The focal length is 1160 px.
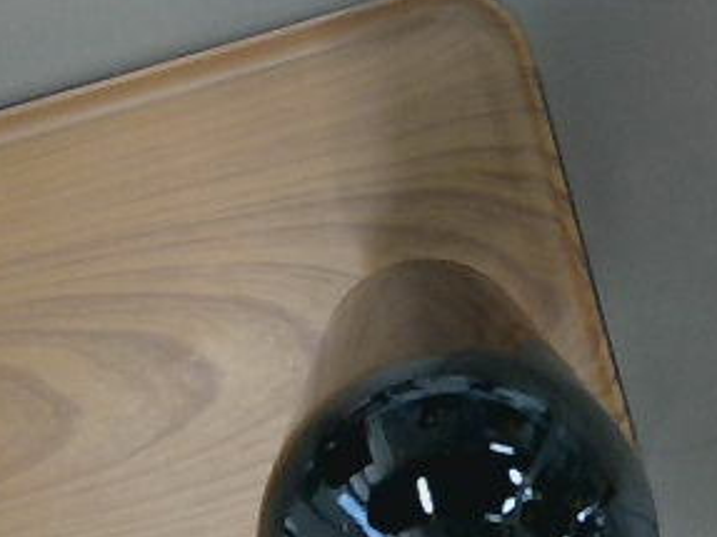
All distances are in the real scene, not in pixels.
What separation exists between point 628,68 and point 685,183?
4.9cm

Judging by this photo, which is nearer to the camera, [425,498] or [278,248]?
[425,498]

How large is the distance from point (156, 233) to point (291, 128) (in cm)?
6.7

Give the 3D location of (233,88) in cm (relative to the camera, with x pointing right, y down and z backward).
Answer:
(-4.8, -6.9, -44.8)

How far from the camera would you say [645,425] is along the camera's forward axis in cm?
44.2

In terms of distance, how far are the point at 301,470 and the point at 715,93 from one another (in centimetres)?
29.4

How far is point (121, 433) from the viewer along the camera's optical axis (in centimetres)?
45.9

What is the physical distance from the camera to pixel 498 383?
0.643 ft

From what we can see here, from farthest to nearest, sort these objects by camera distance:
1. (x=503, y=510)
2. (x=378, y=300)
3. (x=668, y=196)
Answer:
(x=668, y=196) → (x=378, y=300) → (x=503, y=510)

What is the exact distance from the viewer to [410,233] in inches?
17.48

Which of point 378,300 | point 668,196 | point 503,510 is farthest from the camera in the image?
point 668,196

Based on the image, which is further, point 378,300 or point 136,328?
point 136,328

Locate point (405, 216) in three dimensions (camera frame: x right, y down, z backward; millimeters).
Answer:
(18, -20, -444)

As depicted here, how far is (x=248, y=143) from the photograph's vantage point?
1.473 feet

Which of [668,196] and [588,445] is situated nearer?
[588,445]

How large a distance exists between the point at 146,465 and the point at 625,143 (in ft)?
0.739

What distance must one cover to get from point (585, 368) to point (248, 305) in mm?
133

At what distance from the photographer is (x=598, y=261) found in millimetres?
440

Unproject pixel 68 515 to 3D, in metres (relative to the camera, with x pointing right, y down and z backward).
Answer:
(-0.116, 0.099, -0.463)

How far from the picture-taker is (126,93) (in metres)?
0.452

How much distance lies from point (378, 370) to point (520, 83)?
0.834 feet

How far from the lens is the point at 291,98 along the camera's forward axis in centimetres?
44.6

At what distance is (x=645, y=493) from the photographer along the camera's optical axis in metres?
0.198
